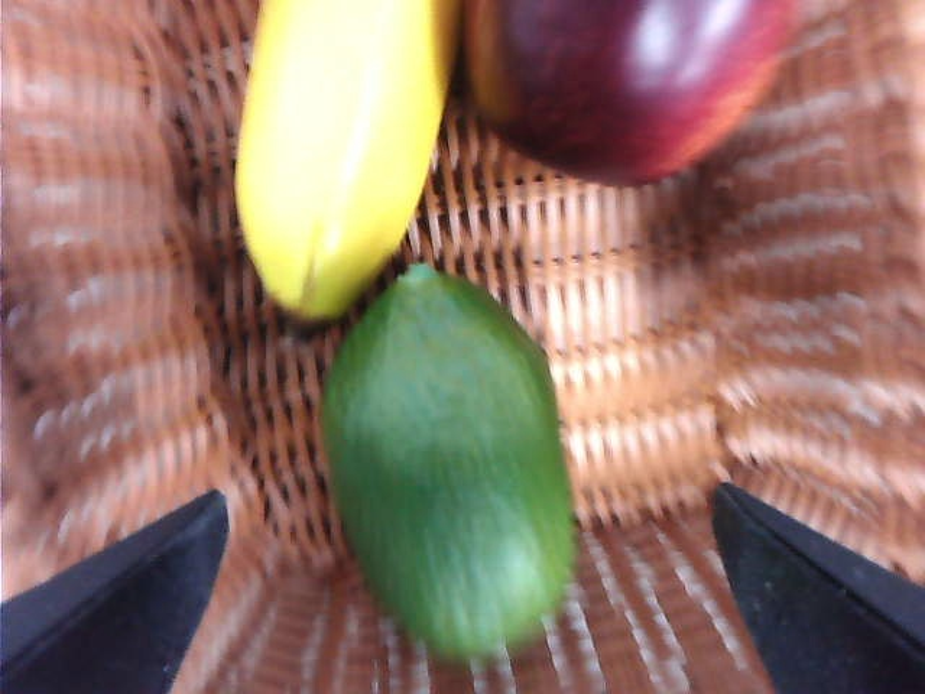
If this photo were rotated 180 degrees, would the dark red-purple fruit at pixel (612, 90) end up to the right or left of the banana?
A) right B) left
B
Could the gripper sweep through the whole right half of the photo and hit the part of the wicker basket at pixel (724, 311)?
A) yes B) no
A
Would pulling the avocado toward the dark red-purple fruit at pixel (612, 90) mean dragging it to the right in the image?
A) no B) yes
B
